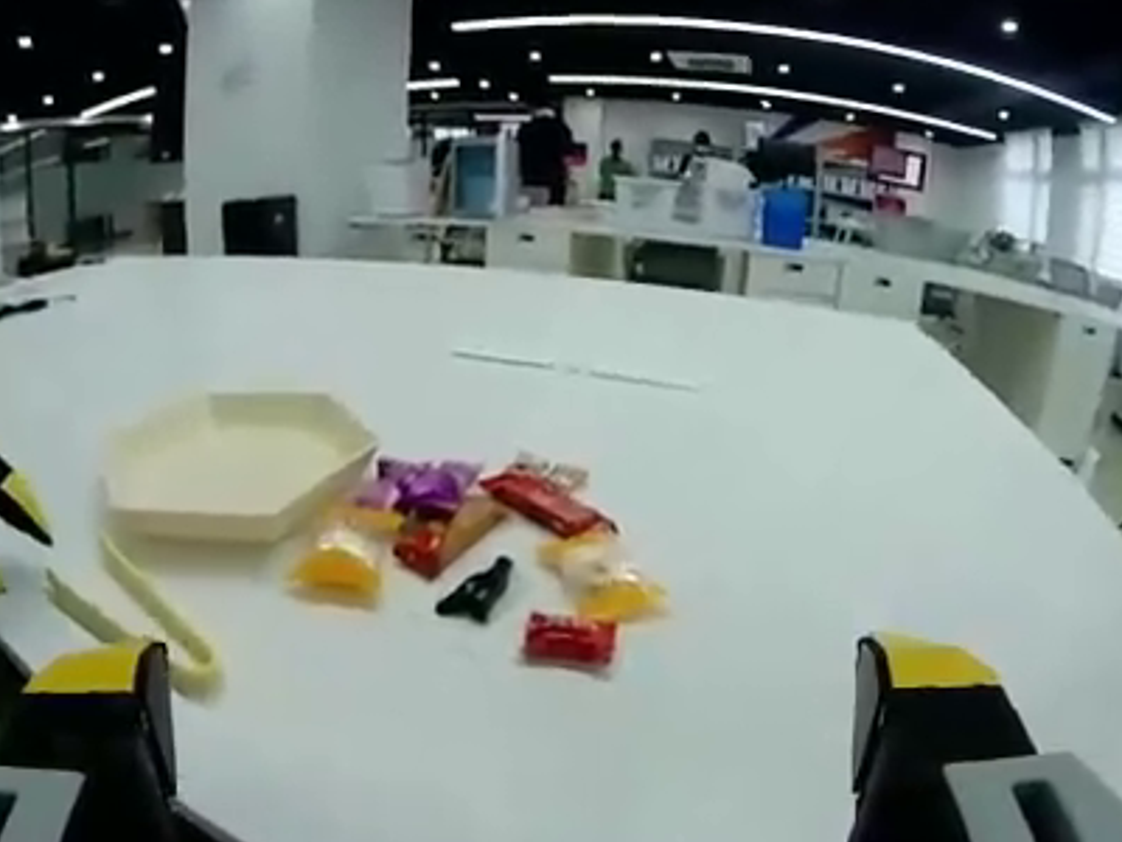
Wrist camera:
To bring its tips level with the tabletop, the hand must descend 0.118 m.
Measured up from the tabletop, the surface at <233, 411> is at 0.021 m.
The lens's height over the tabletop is 0.215 m.
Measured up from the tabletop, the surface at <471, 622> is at 0.000 m.
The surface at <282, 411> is 0.020 m above the tabletop.
